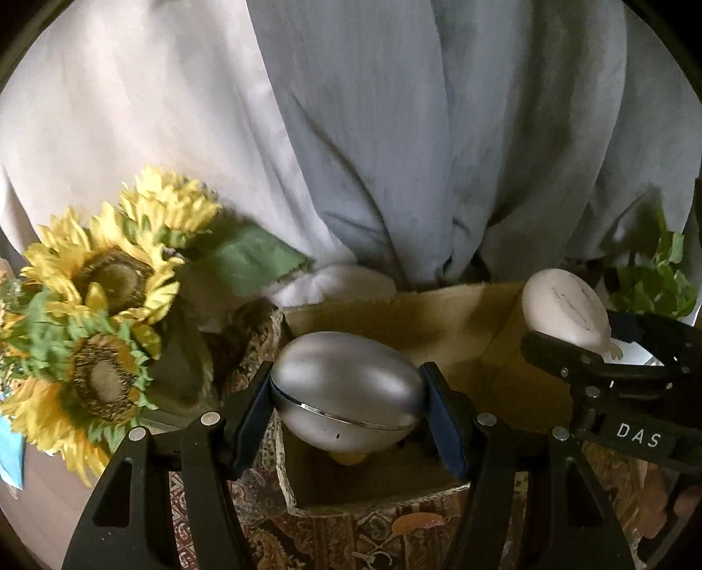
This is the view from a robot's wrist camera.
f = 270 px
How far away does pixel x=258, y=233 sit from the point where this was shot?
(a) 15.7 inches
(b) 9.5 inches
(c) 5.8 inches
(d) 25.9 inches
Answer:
b
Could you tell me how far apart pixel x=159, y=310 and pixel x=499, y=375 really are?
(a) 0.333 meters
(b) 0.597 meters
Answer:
a
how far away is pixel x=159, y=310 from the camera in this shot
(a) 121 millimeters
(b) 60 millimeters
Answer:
a
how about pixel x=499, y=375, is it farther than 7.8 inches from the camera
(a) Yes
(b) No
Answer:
a
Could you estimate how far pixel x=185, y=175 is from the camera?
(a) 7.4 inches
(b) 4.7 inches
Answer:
a
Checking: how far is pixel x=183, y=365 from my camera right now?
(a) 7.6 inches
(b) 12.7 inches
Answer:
a
